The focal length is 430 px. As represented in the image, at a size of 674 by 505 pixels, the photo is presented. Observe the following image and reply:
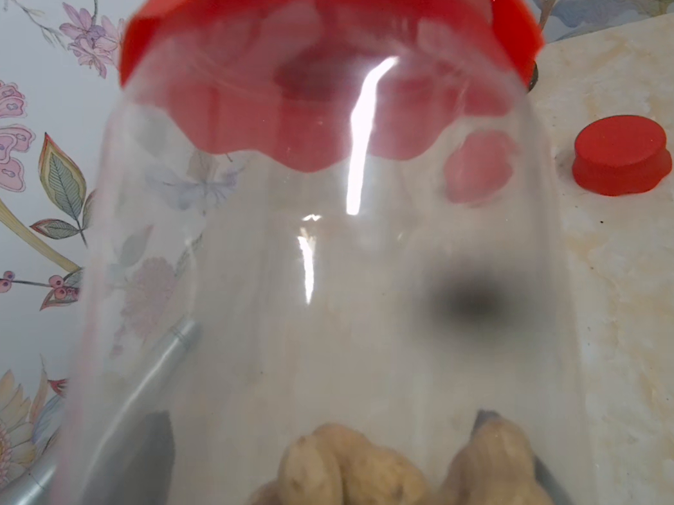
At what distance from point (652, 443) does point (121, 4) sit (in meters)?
0.634

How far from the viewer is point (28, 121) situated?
41.2cm

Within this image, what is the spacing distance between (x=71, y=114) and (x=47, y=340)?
0.222m

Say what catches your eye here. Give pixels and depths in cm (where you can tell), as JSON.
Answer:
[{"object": "clear plastic jar", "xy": [314, 319]}, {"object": "pale tan peanuts", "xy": [380, 499], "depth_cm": 7.9}]

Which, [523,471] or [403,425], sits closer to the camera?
[523,471]

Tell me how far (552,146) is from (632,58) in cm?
15.4

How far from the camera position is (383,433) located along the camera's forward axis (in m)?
0.230

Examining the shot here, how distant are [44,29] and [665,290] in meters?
0.600

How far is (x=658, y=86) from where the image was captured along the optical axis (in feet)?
1.410

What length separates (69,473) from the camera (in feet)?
0.298

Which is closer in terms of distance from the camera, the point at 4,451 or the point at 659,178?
the point at 659,178

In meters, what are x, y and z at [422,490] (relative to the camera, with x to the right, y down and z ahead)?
(0.014, 0.035, 0.075)

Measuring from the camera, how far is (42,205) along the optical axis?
0.426 meters

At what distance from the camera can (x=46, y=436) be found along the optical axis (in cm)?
43.6

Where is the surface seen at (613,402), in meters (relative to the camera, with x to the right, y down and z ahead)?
(0.170, 0.084, 0.286)

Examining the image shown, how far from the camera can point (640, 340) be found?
0.987ft

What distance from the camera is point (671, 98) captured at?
415mm

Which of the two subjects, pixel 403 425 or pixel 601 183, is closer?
pixel 403 425
